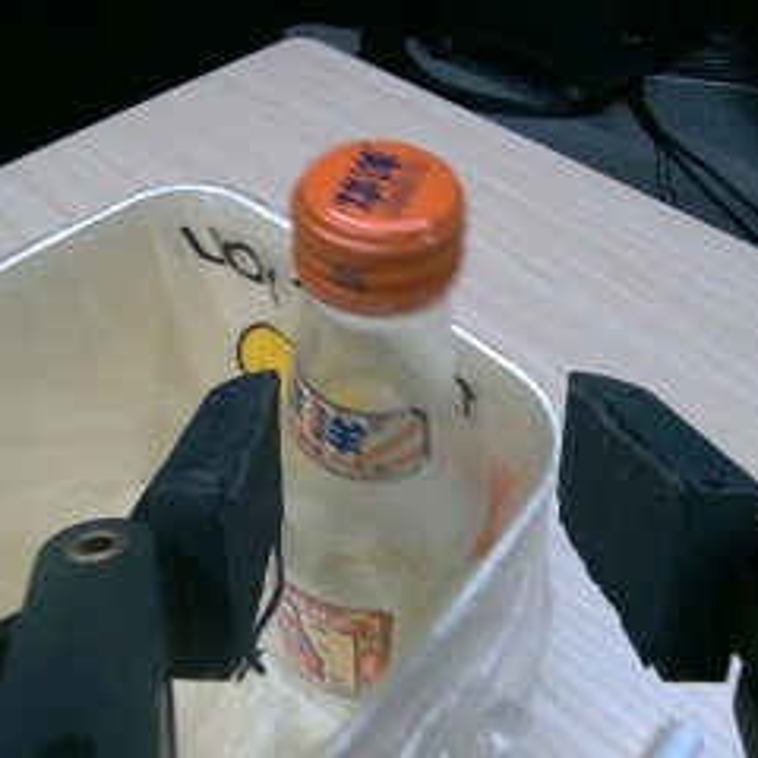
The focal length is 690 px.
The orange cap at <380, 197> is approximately 2.8cm in width.
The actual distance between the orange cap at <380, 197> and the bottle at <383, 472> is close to 5.5cm.
